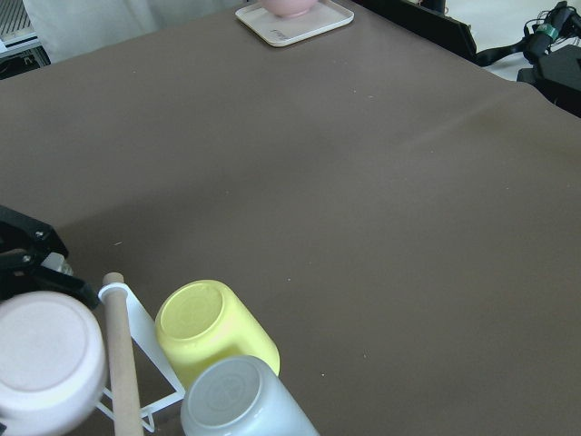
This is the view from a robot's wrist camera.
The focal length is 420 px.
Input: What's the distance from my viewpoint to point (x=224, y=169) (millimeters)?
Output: 658 millimeters
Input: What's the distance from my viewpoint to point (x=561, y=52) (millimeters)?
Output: 696 millimeters
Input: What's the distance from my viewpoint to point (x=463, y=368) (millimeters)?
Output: 380 millimeters
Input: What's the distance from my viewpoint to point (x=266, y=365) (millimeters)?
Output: 248 millimeters
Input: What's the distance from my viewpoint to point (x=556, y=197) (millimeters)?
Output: 502 millimeters
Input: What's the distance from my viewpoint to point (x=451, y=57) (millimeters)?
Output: 786 millimeters
